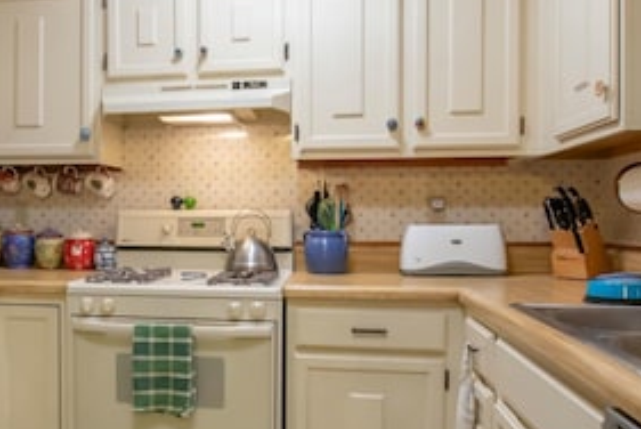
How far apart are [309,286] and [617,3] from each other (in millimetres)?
1139

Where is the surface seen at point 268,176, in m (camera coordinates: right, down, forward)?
(-0.24, -0.16, 2.65)

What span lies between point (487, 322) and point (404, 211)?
0.98 meters

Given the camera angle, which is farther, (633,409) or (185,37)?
(185,37)

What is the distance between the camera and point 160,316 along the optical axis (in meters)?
2.00

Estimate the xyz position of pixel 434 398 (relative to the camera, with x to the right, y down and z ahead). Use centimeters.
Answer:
(33, 57, 207)

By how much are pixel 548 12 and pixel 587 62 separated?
1.33ft

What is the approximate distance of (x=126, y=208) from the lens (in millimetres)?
2640

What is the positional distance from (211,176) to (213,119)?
0.86 ft

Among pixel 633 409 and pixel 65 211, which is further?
pixel 65 211

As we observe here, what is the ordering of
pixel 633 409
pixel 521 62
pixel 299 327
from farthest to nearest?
1. pixel 521 62
2. pixel 299 327
3. pixel 633 409

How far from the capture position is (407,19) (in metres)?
2.40

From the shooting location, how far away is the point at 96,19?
233cm

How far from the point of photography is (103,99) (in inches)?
92.7

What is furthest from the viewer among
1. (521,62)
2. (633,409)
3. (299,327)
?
(521,62)

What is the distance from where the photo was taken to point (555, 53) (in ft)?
7.33

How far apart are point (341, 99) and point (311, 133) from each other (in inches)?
6.6

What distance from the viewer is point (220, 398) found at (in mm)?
2014

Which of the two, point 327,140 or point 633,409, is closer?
point 633,409

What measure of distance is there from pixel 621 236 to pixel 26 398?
87.7 inches

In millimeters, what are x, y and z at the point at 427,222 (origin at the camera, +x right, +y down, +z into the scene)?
(403, 32, 2703)

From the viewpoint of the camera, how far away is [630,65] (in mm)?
1757

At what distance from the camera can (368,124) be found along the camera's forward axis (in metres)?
2.42
